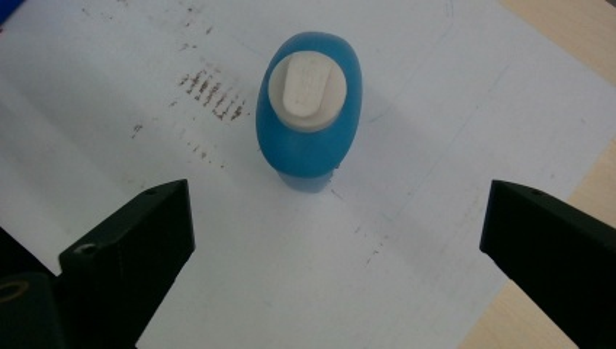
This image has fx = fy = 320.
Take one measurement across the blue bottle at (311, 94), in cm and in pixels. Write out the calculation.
Real span ≈ 7.3 cm
Endpoints: (296, 177), (322, 34)
Span in pixels = √((322 − 296)² + (177 − 34)²) = 145 px
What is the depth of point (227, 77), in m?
0.328
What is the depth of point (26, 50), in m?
0.335
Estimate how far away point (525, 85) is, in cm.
32.0
